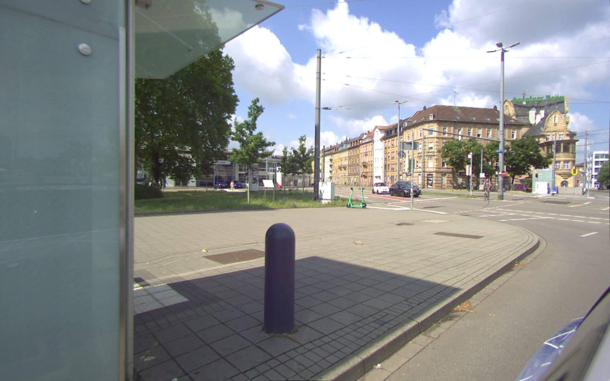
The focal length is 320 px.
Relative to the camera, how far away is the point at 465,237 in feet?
28.1

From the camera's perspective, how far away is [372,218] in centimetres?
1311

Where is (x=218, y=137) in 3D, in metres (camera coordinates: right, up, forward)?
(-8.85, 5.19, 34.01)

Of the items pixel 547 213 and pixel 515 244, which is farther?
pixel 547 213

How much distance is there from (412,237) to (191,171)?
35.7 metres

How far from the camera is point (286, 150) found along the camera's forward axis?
47964 mm

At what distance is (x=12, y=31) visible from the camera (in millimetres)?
1404

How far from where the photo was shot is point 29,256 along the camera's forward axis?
5902 mm

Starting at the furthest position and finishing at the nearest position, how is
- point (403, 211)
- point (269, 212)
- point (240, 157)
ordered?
point (240, 157)
point (403, 211)
point (269, 212)

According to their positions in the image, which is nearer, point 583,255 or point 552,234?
point 583,255

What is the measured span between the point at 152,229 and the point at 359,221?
23.5 feet

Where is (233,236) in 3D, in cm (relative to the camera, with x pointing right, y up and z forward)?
(-180, -127, 841)

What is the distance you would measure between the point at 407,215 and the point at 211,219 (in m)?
9.12

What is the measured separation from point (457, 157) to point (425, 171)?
9.72 meters

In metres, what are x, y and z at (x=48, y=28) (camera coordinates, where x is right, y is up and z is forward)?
(-1.19, 0.72, 1.49)

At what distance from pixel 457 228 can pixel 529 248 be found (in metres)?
3.52

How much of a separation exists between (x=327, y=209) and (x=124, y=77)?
15254mm

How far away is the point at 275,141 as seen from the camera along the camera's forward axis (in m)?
18.1

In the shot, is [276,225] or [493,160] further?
[493,160]

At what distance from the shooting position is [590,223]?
12710mm

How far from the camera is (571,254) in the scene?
6969 millimetres

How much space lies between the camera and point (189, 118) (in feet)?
93.3

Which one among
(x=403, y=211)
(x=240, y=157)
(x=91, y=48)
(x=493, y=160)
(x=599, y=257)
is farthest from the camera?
(x=493, y=160)
